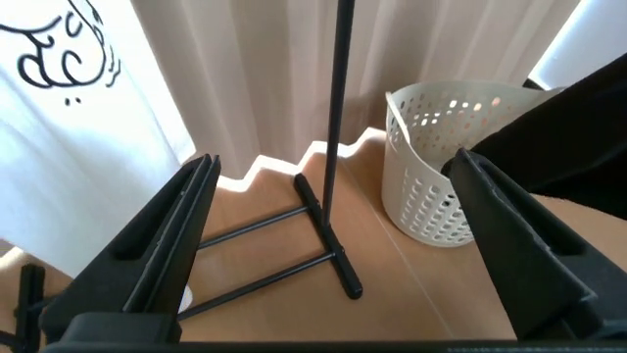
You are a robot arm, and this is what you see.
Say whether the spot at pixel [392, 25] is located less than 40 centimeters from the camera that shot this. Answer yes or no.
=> no
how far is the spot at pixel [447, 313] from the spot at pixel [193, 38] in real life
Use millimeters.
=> 856 millimeters
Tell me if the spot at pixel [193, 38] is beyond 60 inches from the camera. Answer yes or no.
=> no
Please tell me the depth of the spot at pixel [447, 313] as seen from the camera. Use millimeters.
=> 809 millimeters
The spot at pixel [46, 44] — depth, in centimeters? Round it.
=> 31 centimeters
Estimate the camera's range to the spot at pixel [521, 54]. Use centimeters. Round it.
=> 116 centimeters
